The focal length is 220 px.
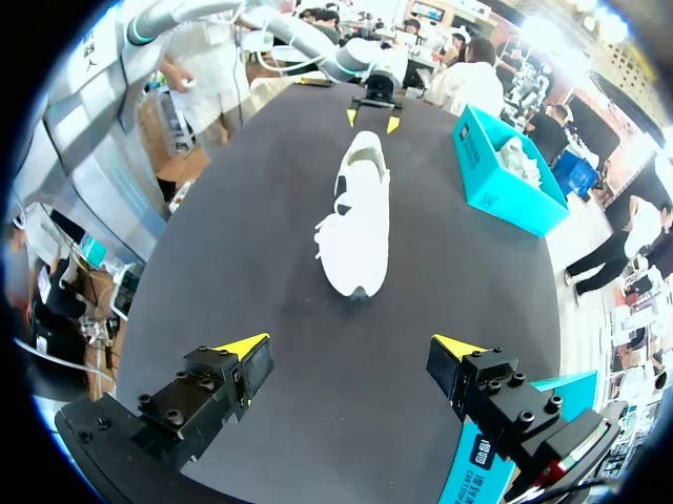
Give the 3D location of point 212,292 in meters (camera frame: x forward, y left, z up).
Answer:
(0.309, 0.227, -0.056)

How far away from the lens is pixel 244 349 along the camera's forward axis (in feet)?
0.279

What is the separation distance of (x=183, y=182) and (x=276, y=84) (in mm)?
1007

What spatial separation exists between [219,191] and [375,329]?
41.3 centimetres

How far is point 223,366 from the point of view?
2.43 inches

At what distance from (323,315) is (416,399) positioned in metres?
0.200

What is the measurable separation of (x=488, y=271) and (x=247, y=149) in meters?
0.629

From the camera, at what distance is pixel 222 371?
6.0cm

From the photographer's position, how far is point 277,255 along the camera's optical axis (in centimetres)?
35.5

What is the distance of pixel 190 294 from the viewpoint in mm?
299

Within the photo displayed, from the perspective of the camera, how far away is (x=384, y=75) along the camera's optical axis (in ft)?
1.294

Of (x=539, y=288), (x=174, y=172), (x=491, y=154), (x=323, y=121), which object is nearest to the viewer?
(x=491, y=154)

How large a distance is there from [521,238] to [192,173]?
201.1 cm

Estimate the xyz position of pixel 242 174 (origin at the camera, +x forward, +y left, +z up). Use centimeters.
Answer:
(42.4, 24.2, 18.5)

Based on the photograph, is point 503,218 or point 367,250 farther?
point 503,218

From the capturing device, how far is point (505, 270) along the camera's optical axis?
1.354 ft

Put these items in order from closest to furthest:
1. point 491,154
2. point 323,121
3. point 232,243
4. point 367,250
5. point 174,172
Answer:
point 367,250
point 232,243
point 491,154
point 323,121
point 174,172

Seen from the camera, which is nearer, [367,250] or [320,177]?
[367,250]

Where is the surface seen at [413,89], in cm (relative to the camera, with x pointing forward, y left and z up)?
(183.6, -68.2, 184.6)

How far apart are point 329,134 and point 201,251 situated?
424 mm

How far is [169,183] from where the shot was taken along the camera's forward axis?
45.86 inches

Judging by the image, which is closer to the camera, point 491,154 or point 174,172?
point 491,154

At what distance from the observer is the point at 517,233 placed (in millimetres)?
474
